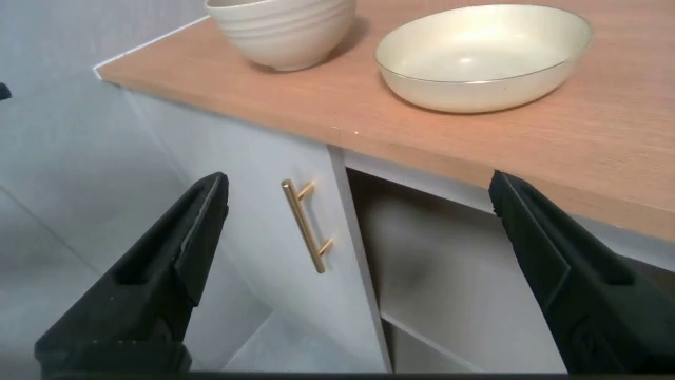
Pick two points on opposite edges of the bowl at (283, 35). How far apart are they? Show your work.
Actual size ~ 11.0 cm
Endpoints: (225, 35), (345, 35)
Apparent size = 345 - 225 = 120 px
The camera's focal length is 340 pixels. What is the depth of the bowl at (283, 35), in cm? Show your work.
Distance from the camera = focal length * actual size / apparent size = 340 * 11.0 / 120 = 31.2 cm
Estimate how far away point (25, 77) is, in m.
0.46
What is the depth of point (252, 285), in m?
0.88
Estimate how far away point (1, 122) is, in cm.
45.2
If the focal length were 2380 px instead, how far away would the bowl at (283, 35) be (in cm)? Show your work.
Distance from the camera = focal length * actual size / apparent size = 2380 * 11.0 / 120 = 218.2 cm
